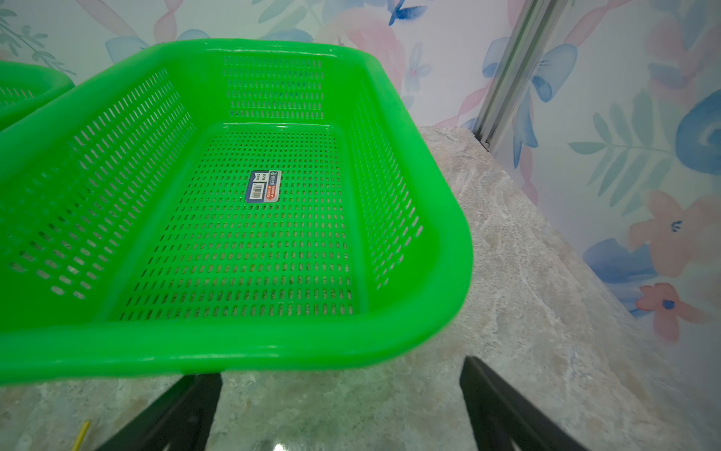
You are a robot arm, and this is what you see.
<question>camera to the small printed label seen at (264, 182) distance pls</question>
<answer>297 mm.</answer>
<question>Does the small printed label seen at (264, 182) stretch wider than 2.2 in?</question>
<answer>Nope.</answer>
